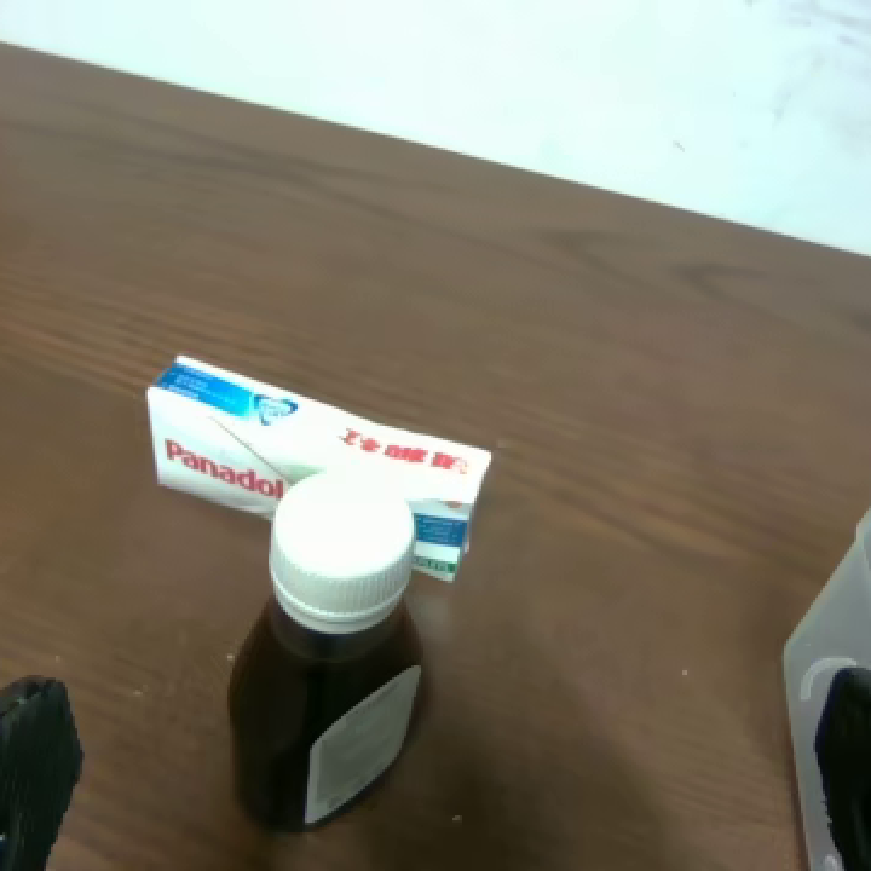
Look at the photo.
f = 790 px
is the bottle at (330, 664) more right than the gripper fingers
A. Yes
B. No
B
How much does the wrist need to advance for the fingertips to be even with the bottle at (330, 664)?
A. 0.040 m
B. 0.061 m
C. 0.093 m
B
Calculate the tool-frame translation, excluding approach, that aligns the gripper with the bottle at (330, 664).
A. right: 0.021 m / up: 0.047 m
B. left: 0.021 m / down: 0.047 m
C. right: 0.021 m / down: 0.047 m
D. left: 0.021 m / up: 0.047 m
B
